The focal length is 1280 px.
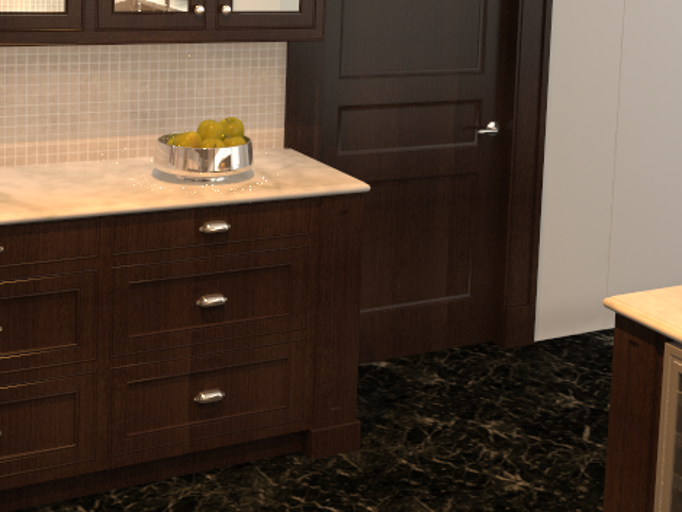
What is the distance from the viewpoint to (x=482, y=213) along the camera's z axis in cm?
531

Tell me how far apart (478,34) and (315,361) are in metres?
1.57

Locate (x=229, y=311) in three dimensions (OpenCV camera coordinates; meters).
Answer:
(-0.34, 0.16, 4.16)

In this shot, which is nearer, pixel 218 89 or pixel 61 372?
pixel 61 372

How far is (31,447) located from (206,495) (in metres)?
0.54

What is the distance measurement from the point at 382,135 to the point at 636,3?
50.1 inches

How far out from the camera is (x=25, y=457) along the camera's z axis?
13.1 feet

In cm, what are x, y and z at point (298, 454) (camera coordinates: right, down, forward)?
(-13, 64, 444)

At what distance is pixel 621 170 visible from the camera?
5.49 metres

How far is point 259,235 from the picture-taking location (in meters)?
4.12

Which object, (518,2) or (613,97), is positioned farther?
(613,97)

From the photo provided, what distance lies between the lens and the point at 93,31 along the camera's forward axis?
403 centimetres

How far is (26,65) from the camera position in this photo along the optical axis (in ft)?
14.0

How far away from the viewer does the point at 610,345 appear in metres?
5.46

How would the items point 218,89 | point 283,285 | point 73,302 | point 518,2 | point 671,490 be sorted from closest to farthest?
point 671,490 → point 73,302 → point 283,285 → point 218,89 → point 518,2

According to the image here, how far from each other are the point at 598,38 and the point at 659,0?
14.1 inches

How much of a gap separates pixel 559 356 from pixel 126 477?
6.33 feet

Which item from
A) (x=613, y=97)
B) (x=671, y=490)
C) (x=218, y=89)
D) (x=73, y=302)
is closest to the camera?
(x=671, y=490)

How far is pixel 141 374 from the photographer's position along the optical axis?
4.08m

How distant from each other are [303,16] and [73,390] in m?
1.39

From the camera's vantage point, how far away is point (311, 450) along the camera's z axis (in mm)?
4393

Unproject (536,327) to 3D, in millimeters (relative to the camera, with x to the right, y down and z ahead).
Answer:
(827, 302, 5492)

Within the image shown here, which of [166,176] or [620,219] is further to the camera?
[620,219]
